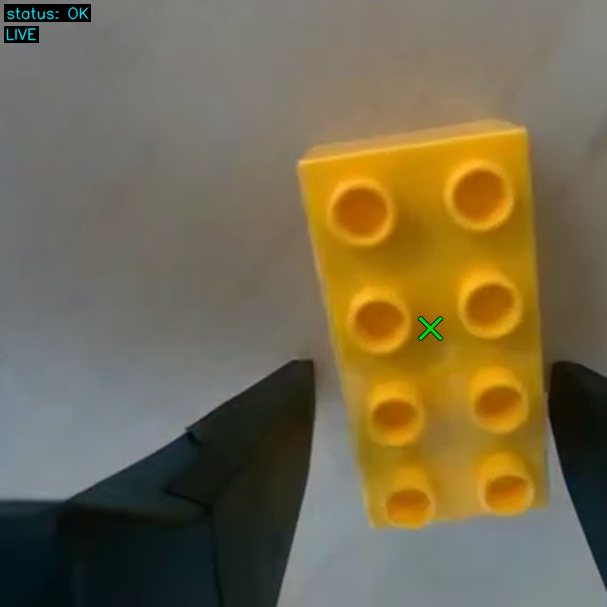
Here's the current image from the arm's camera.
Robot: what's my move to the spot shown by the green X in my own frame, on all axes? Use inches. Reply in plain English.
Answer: Looks like 0.1in to the left, 0.7in up and 0.5in back.
